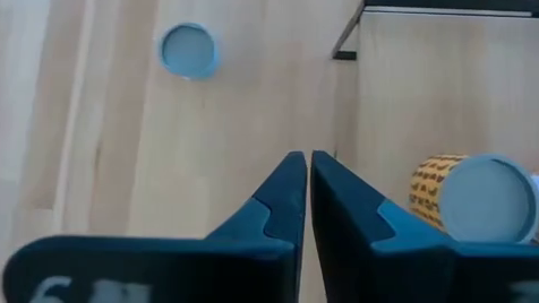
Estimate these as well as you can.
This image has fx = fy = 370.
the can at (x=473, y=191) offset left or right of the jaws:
0.121m to the right
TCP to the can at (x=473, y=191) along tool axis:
0.107m
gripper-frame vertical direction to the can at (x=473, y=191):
down
